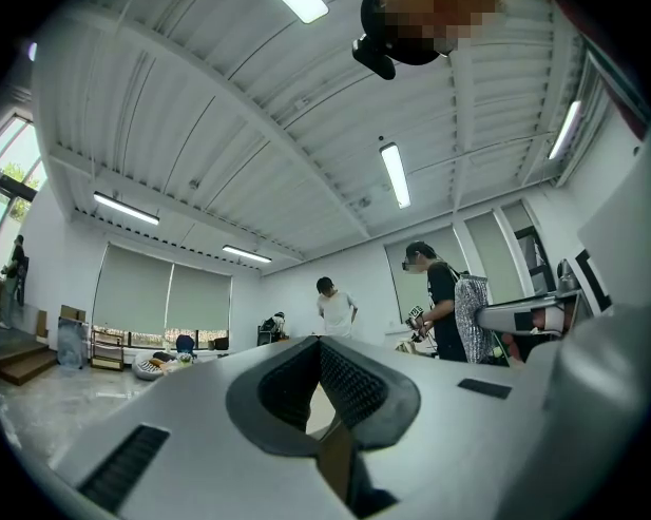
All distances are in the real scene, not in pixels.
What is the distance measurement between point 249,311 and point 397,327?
4.116 metres

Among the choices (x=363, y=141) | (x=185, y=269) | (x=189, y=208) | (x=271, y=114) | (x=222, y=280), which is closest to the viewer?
(x=271, y=114)

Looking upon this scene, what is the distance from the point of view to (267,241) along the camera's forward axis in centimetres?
331.7

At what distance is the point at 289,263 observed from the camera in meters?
4.511

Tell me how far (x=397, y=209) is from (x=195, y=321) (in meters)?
5.327

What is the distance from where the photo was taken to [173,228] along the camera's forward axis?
7.868 ft

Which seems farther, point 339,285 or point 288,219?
point 339,285

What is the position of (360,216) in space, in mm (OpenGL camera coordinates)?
(670, 830, -2961)

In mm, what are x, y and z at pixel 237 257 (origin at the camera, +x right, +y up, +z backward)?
(-2442, 55, -4099)

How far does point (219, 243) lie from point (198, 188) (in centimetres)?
174.1

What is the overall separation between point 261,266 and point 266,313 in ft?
5.019

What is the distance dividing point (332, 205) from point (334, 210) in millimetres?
149

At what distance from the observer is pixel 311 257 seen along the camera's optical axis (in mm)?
4107

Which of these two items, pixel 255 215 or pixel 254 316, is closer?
pixel 255 215

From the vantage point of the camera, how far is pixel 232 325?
12.974ft

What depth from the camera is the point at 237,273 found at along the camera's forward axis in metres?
4.508

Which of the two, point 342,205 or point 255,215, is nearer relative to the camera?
point 342,205

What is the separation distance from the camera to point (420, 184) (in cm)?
220.9

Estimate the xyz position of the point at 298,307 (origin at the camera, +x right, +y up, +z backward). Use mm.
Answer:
(-733, -1280, -4140)

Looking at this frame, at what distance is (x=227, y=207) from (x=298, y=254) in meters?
2.169

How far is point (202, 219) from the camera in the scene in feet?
7.011

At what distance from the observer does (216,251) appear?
3602mm

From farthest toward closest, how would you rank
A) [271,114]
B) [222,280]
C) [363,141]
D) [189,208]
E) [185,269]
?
1. [222,280]
2. [185,269]
3. [189,208]
4. [363,141]
5. [271,114]
